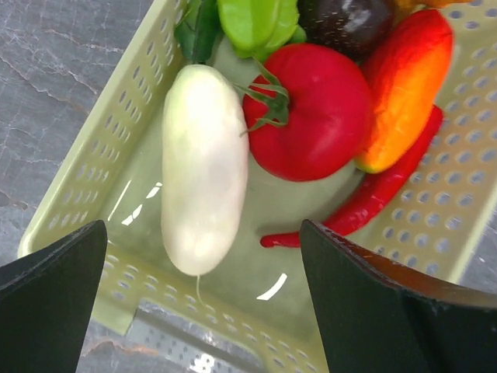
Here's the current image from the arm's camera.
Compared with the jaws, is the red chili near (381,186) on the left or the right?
Should be right.
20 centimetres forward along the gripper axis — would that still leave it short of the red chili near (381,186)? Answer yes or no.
No
